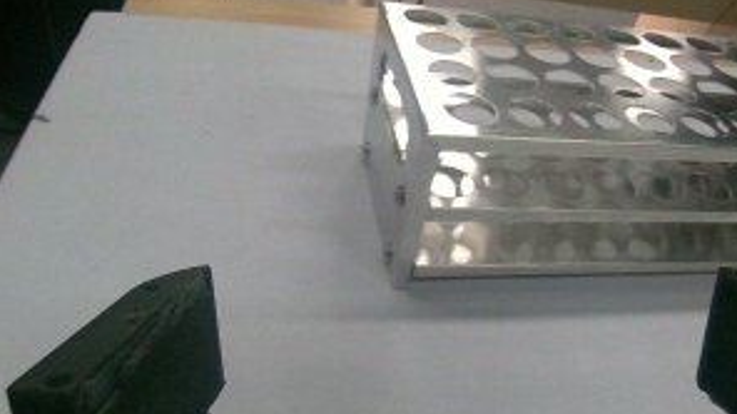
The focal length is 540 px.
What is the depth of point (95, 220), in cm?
22.1
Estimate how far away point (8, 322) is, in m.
0.183
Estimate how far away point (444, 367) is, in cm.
19.9
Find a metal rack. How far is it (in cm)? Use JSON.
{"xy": [646, 143], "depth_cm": 18.6}
